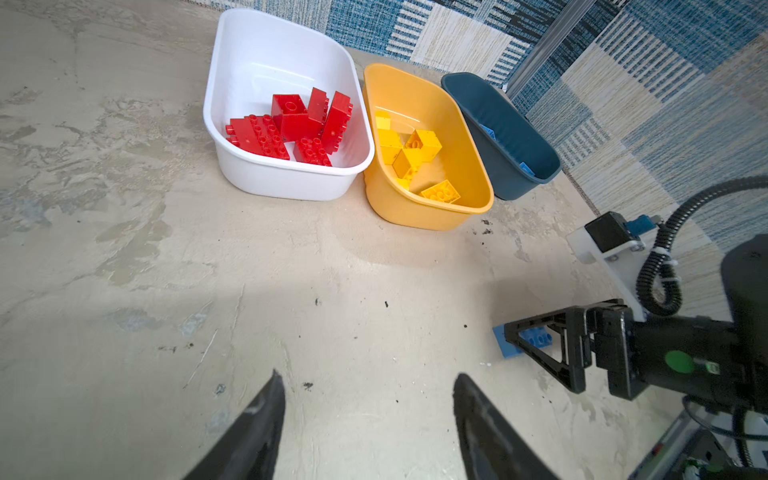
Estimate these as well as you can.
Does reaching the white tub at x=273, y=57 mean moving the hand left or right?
Left
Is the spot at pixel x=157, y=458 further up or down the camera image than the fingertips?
Down
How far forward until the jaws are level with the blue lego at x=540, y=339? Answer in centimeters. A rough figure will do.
15 cm
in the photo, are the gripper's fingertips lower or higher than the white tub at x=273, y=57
Lower
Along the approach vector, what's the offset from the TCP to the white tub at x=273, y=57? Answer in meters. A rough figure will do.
0.38 m
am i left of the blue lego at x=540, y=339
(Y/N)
Y
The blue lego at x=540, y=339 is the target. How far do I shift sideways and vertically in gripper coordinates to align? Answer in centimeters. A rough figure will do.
Right: 19 cm, down: 14 cm
